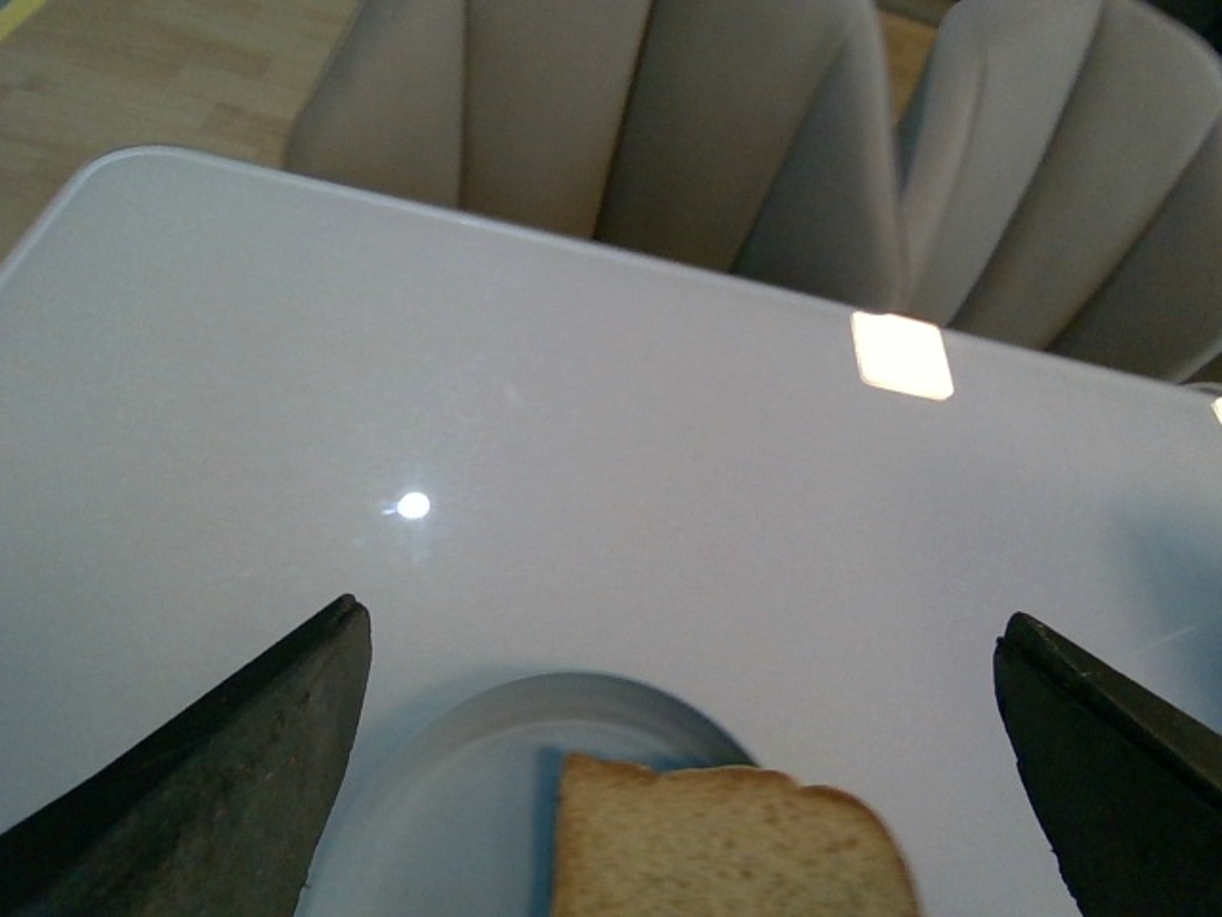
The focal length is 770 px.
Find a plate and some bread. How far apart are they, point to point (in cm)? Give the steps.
Plate: at (447, 831), depth ≈ 29.8 cm
Bread: at (711, 841), depth ≈ 29.4 cm
Offset in the image plane ≈ 10.3 cm
Depth offset = 29.8 − 29.4 = 0.4 cm
Distance = √(offset in the image plane² + depth offset²) = √(10.3² + 0.4²) = 10.3 cm
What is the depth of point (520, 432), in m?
0.451
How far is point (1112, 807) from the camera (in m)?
0.079
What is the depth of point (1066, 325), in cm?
83.1
